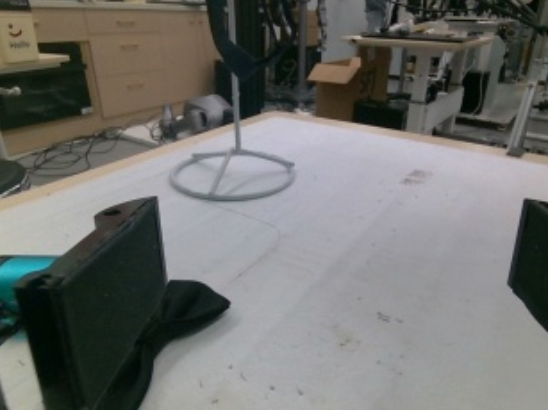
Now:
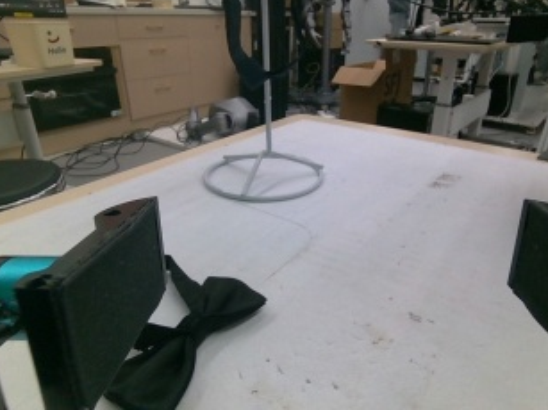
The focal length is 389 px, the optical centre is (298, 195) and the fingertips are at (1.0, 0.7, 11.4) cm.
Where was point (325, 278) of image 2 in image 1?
[293, 279]
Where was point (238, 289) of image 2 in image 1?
[201, 293]
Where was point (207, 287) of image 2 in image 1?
[169, 292]
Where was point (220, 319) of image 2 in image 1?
[180, 326]
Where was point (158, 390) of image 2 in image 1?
[109, 404]
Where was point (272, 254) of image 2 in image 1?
[238, 254]
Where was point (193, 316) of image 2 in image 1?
[151, 323]
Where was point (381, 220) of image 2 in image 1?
[351, 217]
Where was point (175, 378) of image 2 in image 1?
[129, 391]
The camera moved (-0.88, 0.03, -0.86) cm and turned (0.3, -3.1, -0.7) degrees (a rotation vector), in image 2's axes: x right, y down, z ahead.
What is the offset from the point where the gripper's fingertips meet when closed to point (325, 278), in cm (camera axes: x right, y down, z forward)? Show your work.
Match in image 1: (293, 279)
Lens distortion: small
Without the rotation = (293, 279) rotated by (-0.3, 3.1, 0.7) degrees = (313, 281)
Shift in x = 313 − 325 = -12 px
Pixels from centre = 313 − 298 = 15 px
Depth = (focal length × move right − pixels from centre × move ahead) / shift = (389 × (-0.88) − 15 × (-0.86)) / (-12) = (-342.32 − (-12.9)) / (-12) = -329.42 / (-12) = 27.5 cm
Right of the camera = (x − centre x) × depth / focal length = (325 − 298) × 27.5 / 389 = 1.9 cm
Down from the camera = (y − centre y) × depth / focal length = (278 − 195) × 27.5 / 389 = 5.9 cm
Offset = (right, down, depth) − fingertips = (1.9, 5.9, 27.5) − (1.0, 0.7, 11.4) = (0.9, 5.2, 16.1) cm
Between the fingers? no
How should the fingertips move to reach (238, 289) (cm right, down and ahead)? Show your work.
Match in image 1: (201, 293)
Lens distortion: small
Without the rotation = (201, 293) rotated by (-0.3, 3.1, 0.7) degrees = (222, 293)
Shift in x = 222 − 238 = -16 px
Pixels from centre = 222 − 298 = -76 px
Depth = (focal length × move right − pixels from centre × move ahead) / shift = (389 × (-0.88) − (-76) × (-0.86)) / (-16) = (-342.32 − 65.36) / (-16) = -407.68 / (-16) = 25.5 cm
Right of the camera = (x − centre x) × depth / focal length = (238 − 298) × 25.5 / 389 = -3.9 cm
Down from the camera = (y − centre y) × depth / focal length = (289 − 195) × 25.5 / 389 = 6.2 cm
Offset = (right, down, depth) − fingertips = (-3.9, 6.2, 25.5) − (1.0, 0.7, 11.4) = (-4.9, 5.5, 14.1) cm
Between the fingers? no
